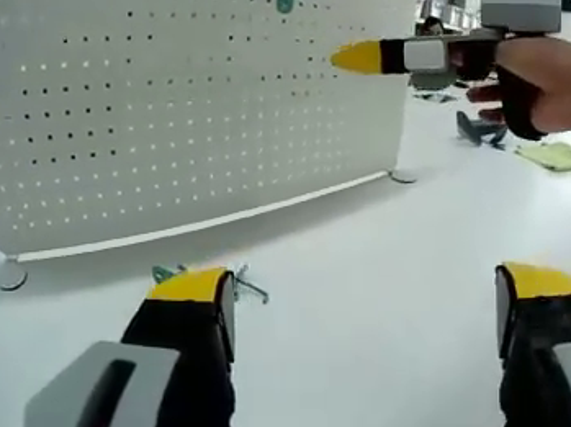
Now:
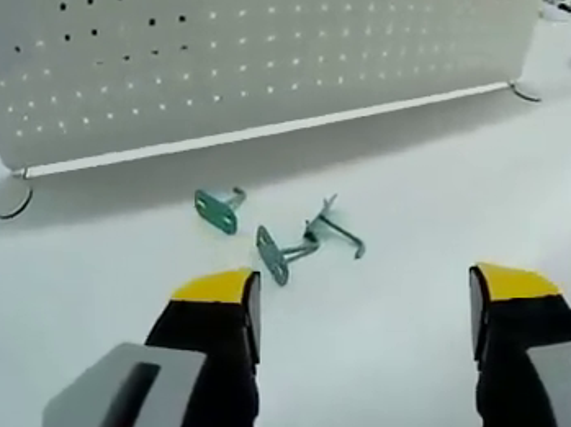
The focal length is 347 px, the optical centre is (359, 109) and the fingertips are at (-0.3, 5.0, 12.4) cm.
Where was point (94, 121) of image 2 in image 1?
[72, 221]
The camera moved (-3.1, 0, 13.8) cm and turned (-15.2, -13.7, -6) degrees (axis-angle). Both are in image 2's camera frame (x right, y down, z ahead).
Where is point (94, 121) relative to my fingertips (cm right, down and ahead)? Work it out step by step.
In image 1: (72, 221)
Lens distortion: too large to triangulate
Depth by eye ≈ 24.0 cm
Right of the camera ≈ -23.5 cm
Down from the camera ≈ 1.1 cm
Offset = (right, down, depth) − fingertips = (-23.5, 1.1, 24.0) − (-0.3, 5.0, 12.4) = (-23.2, -3.9, 11.6) cm
Would the fingertips close on that exact spot? no
